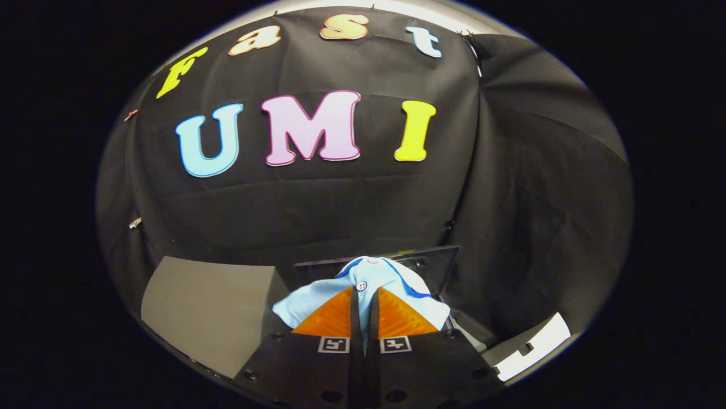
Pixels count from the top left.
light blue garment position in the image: (369, 284)
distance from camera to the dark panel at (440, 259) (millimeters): 409
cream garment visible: No
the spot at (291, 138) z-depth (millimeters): 586
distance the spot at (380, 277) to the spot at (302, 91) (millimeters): 697
